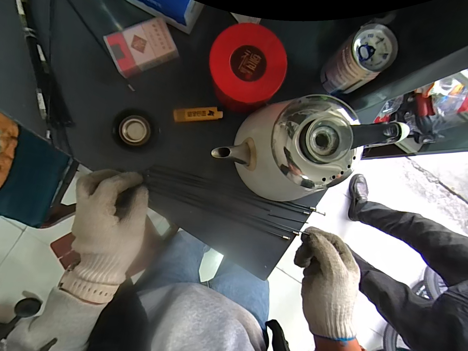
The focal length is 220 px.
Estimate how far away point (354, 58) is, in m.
0.281
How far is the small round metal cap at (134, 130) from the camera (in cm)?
32.8
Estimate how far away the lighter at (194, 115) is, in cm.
34.4
